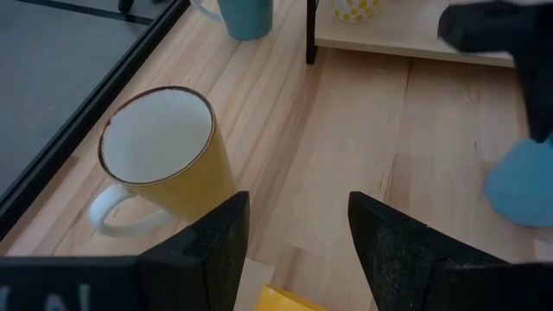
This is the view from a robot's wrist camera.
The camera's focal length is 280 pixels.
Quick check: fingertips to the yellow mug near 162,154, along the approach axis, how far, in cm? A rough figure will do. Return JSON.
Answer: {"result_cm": 10}
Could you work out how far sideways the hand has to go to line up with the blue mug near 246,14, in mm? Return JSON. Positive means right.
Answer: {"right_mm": -58}
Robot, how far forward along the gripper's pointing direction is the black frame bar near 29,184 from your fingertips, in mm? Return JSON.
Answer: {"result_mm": 194}
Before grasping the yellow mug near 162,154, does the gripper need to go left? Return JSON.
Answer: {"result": true}
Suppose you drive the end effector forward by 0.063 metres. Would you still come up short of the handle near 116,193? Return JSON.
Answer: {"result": true}
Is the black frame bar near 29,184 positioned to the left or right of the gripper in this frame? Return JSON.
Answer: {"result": "left"}
